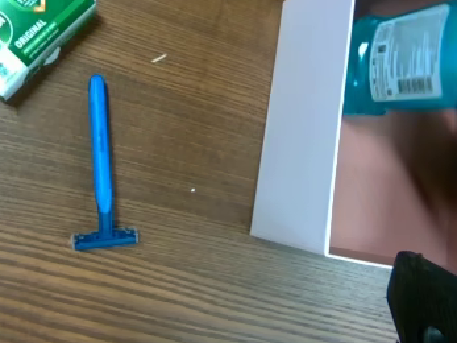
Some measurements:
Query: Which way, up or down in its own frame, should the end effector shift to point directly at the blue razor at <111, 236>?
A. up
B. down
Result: B
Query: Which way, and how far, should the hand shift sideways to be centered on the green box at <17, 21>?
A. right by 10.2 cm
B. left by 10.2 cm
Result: B
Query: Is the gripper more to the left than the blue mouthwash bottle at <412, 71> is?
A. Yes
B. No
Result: A
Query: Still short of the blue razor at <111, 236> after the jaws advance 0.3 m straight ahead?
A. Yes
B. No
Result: B
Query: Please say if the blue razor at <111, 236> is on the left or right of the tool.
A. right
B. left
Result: B
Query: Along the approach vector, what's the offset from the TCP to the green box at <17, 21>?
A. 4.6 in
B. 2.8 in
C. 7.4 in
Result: C
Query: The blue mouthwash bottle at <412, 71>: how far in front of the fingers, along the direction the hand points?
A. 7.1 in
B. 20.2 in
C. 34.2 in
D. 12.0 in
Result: A
